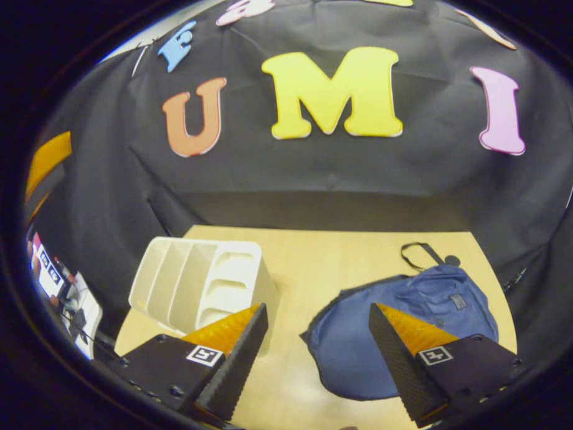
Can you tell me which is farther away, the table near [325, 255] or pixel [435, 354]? The table near [325, 255].
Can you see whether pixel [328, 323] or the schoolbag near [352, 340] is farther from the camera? Pixel [328, 323].
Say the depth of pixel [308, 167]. ~56.6 cm.
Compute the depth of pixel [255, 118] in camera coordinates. ~54.5 cm.
